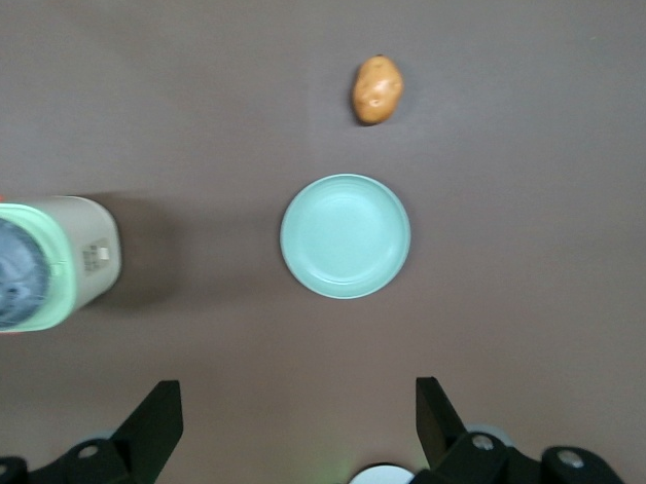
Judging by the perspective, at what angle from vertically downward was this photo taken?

about 12 degrees

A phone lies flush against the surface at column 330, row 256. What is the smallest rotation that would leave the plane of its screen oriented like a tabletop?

about 1 degree

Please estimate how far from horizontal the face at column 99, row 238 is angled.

about 86 degrees

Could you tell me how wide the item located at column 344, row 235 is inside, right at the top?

about 0.19 metres

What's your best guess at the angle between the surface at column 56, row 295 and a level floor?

about 45 degrees

